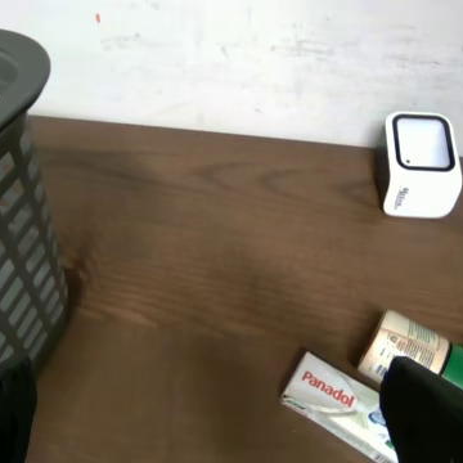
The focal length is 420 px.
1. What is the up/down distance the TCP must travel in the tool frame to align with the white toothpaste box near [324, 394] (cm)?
22.1 centimeters down
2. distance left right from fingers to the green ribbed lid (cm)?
21.5 centimeters right
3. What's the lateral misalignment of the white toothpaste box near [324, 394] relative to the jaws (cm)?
10.6 centimeters right
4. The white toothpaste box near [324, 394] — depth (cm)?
37.1 centimeters
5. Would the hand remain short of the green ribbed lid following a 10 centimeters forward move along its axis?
Yes
